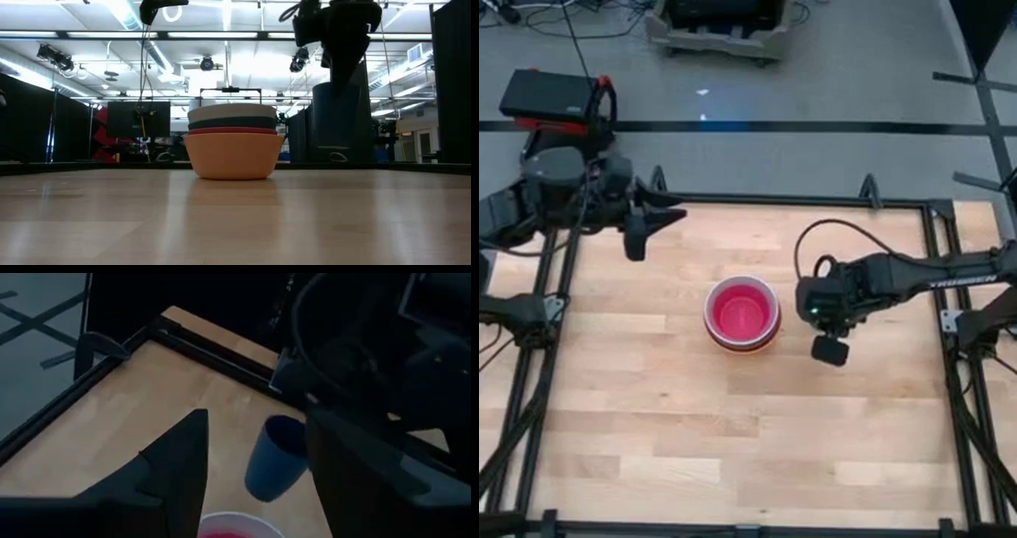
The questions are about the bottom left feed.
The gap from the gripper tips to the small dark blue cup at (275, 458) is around 0.351 metres.
